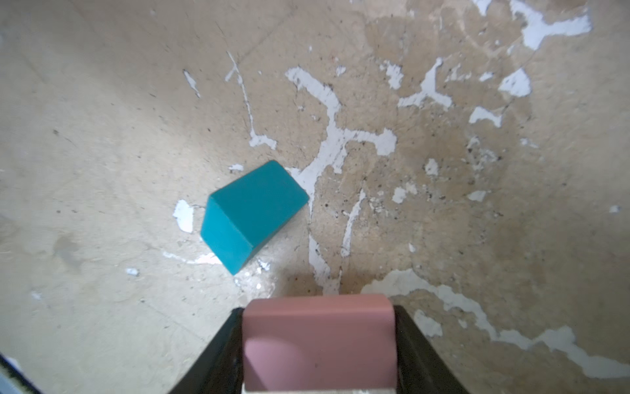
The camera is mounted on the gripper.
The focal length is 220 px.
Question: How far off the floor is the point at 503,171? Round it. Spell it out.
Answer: zero centimetres

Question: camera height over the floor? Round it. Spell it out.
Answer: twelve centimetres

